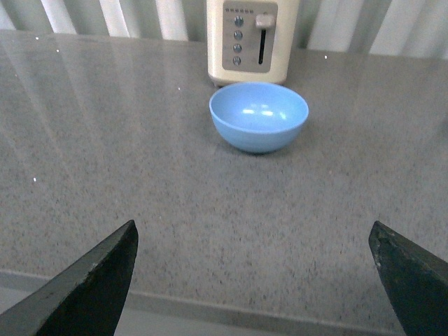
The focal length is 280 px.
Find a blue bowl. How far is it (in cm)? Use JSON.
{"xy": [259, 117], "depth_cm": 43.0}
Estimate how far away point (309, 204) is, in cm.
31.6
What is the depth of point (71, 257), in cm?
26.1
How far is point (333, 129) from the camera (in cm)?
43.8
